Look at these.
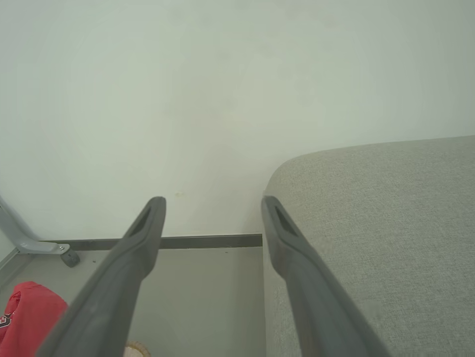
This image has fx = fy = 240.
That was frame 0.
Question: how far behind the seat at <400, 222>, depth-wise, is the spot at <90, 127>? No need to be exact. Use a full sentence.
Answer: From the camera, the spot at <90, 127> is more distant than the seat at <400, 222> by 30 cm.

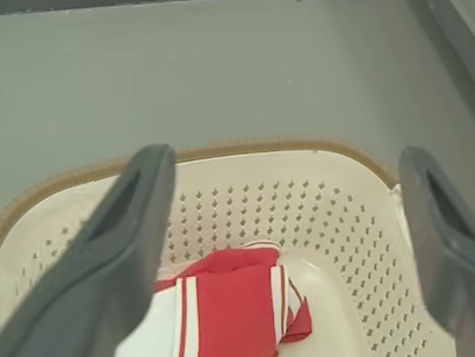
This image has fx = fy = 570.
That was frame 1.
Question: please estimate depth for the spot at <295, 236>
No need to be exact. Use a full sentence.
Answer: In this image, the depth of the spot at <295, 236> is roughly 50 cm.

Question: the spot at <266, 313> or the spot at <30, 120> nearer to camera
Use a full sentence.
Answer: Comparing the spot at <266, 313> with the spot at <30, 120>, the nearer to the camera is the spot at <266, 313>.

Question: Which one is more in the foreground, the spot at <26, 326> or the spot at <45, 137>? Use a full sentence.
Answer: Weighing the spot at <26, 326> against the spot at <45, 137> for camera distance, the nearer is the spot at <26, 326>.

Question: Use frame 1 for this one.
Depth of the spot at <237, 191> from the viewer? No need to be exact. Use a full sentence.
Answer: Along the camera's viewing axis, the spot at <237, 191> is 45 cm out.

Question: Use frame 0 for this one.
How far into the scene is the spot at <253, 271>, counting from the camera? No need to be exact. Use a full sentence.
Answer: By my estimate, the spot at <253, 271> is 65 cm from the camera.

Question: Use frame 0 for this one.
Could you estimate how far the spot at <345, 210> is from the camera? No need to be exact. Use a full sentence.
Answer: The spot at <345, 210> sits 31 cm from the camera.

